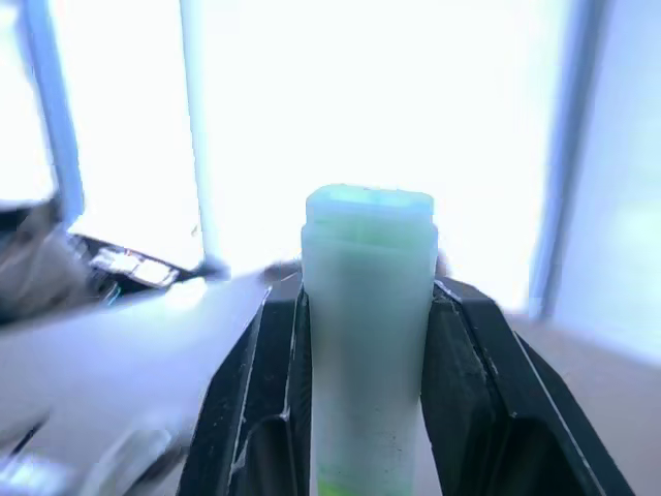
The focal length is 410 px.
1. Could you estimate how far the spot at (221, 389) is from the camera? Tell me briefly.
The range from the camera to the spot at (221, 389) is 0.062 m.
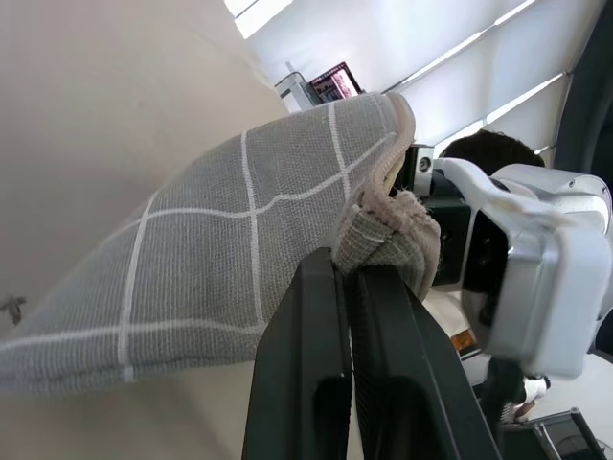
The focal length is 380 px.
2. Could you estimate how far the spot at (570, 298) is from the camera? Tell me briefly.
The range from the camera to the spot at (570, 298) is 0.097 m.
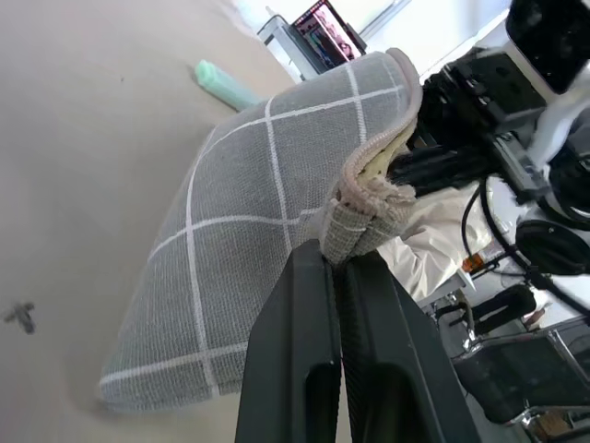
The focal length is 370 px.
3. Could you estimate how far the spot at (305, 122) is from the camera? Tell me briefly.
The range from the camera to the spot at (305, 122) is 0.151 m.
